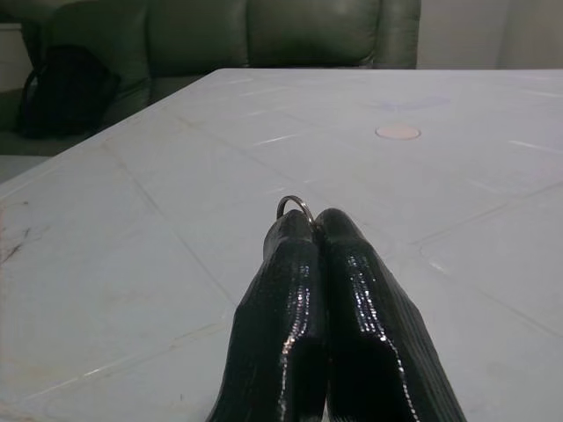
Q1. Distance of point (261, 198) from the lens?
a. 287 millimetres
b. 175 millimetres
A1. a

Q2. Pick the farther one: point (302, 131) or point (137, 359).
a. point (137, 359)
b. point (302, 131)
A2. b

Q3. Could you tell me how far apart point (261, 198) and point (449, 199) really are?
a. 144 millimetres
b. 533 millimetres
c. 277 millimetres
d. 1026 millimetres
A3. a

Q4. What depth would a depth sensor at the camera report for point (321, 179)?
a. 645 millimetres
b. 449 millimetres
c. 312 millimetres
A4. c

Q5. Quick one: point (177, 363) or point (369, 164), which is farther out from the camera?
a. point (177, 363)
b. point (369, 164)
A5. b

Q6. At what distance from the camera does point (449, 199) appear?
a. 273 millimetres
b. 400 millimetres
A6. a

